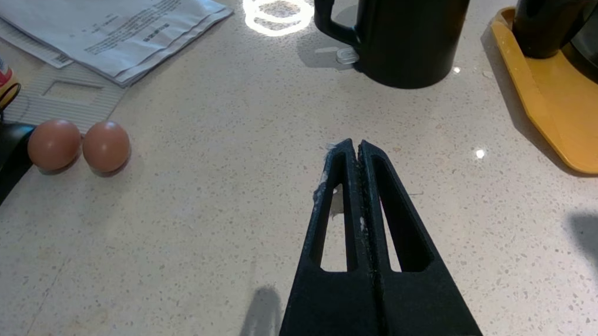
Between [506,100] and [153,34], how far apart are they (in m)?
0.48

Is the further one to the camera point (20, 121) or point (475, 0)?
point (475, 0)

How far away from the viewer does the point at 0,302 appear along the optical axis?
0.35 m

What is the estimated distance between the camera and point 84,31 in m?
0.56

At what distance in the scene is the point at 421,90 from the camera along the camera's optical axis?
48.0 cm

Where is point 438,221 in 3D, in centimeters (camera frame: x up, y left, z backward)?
(-5.4, -13.9, -37.4)

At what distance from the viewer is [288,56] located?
0.53 m

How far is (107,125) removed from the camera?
412mm

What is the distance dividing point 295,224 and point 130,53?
0.33 metres

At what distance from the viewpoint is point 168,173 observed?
418mm

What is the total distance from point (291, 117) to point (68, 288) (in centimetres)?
28.1

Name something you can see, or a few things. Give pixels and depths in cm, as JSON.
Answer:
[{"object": "kettle", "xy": [413, 20], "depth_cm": 41.0}, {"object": "mug", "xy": [558, 4], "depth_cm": 43.3}]

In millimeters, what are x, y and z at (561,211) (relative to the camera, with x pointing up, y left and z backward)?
(-45, -269, -374)

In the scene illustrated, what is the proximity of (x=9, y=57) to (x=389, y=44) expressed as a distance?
50.3cm

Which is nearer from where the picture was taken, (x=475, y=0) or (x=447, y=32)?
(x=447, y=32)

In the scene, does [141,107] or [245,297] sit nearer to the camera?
[245,297]

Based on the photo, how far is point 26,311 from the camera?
0.34 meters

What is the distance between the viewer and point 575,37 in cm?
50.6
